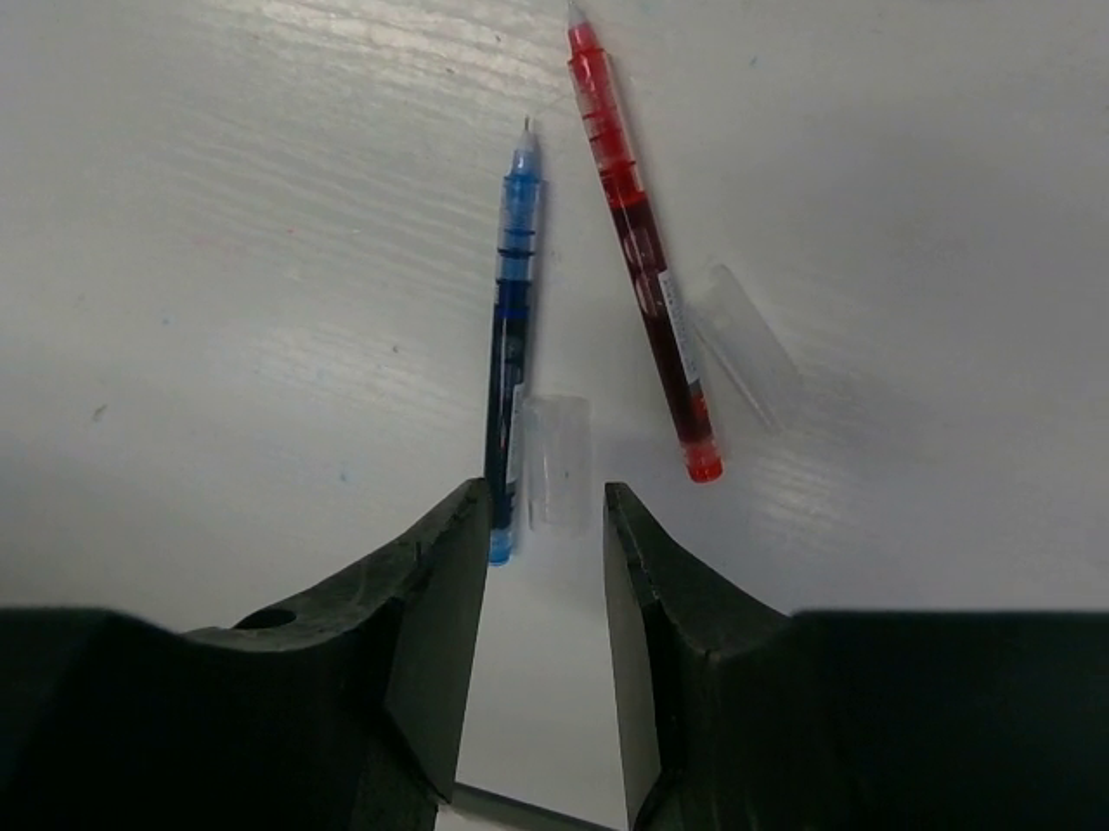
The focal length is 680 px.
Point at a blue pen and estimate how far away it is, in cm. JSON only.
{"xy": [525, 177], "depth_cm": 16.3}
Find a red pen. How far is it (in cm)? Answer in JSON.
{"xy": [655, 289], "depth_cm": 16.6}
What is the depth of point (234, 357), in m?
0.193
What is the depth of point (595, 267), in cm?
17.2
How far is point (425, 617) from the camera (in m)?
0.096
